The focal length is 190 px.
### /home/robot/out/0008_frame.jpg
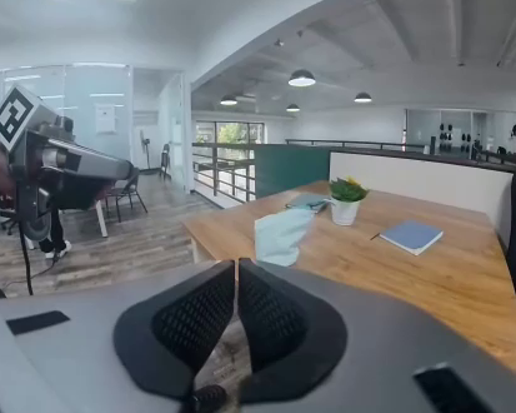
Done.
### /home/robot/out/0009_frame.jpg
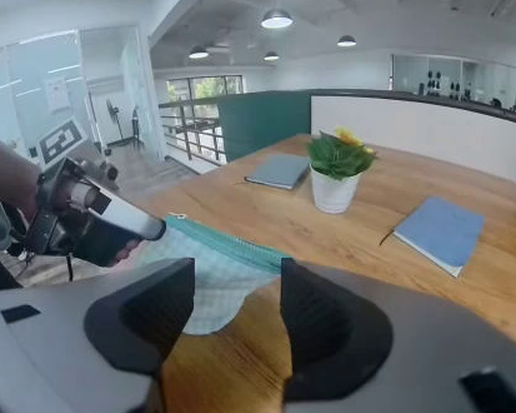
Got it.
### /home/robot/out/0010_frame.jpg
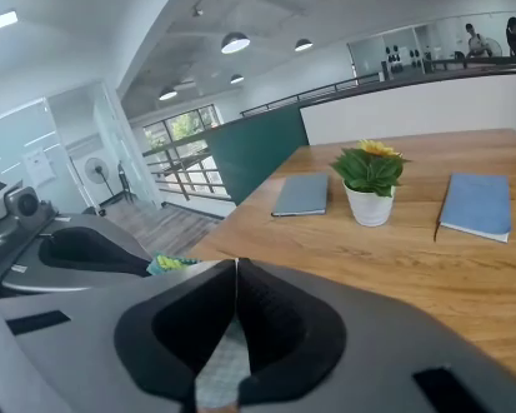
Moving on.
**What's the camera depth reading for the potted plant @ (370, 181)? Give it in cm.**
Maybe 33 cm.

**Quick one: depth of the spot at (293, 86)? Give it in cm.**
It's roughly 474 cm from the lens.

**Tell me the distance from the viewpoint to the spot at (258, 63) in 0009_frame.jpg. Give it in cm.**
The camera is 443 cm from the spot at (258, 63) in 0009_frame.jpg.

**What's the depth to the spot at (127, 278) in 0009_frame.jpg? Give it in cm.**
Depth: 7 cm.

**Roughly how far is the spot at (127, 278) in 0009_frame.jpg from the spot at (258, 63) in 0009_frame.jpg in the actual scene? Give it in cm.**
approx 599 cm

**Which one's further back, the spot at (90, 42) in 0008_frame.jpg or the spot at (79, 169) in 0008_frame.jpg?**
The spot at (90, 42) in 0008_frame.jpg is more distant.

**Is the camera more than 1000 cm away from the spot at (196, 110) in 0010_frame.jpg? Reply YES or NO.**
NO

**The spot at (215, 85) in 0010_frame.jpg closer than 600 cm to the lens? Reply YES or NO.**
YES

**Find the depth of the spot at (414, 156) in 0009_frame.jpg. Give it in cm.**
Roughly 61 cm from the viewpoint.

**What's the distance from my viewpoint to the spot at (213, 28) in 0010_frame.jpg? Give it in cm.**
Its depth is about 292 cm.

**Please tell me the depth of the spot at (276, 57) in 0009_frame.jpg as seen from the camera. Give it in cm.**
Depth: 420 cm.

